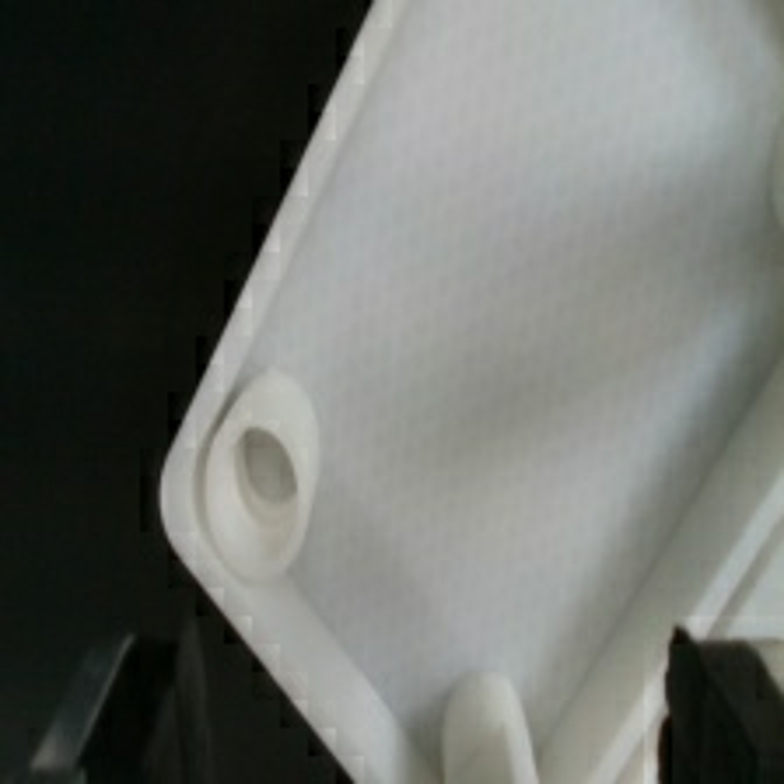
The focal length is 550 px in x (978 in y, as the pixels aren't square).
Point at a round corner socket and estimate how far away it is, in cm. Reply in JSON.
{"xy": [264, 460], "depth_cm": 19.8}
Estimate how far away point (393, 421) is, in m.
0.197
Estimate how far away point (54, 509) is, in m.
0.204
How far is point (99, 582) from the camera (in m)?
0.209
